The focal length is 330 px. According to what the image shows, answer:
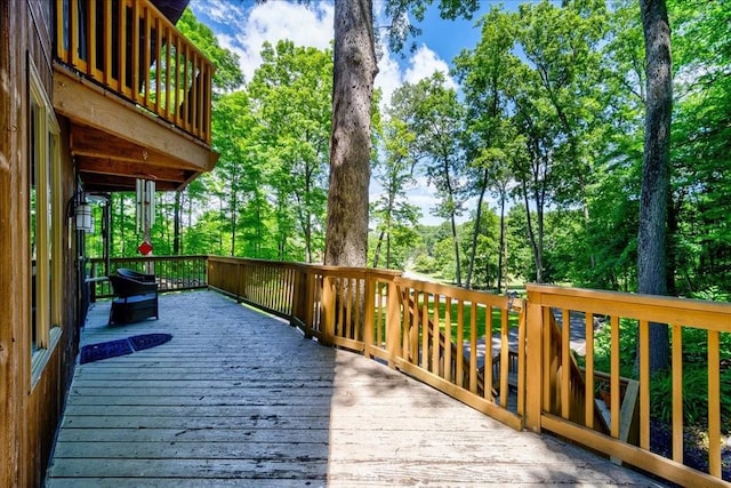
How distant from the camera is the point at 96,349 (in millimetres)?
3990

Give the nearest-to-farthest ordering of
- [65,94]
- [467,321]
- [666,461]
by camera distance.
[666,461], [65,94], [467,321]

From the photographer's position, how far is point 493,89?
15.0 m

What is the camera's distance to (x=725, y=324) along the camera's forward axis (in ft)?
5.06

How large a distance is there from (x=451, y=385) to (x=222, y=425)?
174 centimetres

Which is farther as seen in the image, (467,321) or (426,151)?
(426,151)

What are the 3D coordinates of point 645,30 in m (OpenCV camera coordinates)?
(4.49, -3.42, 5.34)

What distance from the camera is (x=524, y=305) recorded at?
224cm

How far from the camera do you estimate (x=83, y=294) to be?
4875 millimetres

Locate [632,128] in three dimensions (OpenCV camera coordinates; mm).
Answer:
(9830, -4252, 12281)

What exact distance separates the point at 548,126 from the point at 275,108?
38.3 feet

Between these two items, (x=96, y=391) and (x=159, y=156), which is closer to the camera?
(x=96, y=391)

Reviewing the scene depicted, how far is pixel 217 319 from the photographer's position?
5.71 metres

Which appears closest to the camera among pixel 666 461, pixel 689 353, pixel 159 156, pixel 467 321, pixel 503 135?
pixel 666 461

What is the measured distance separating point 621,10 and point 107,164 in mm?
16072

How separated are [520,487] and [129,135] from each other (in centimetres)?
381

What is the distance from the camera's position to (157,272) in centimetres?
866

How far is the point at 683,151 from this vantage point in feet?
19.9

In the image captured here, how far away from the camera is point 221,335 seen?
472 cm

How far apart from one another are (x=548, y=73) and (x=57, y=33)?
16.7 metres

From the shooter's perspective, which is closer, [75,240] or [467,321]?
[75,240]

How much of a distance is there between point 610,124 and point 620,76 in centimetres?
169

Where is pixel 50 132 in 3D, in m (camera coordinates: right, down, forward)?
(-2.11, -0.75, 2.24)
